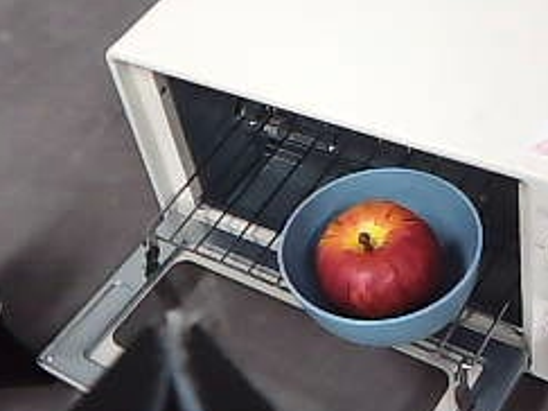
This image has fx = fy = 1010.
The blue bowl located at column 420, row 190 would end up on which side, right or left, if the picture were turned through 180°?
Left
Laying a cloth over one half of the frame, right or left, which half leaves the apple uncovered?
Left
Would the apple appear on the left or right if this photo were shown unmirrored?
Right
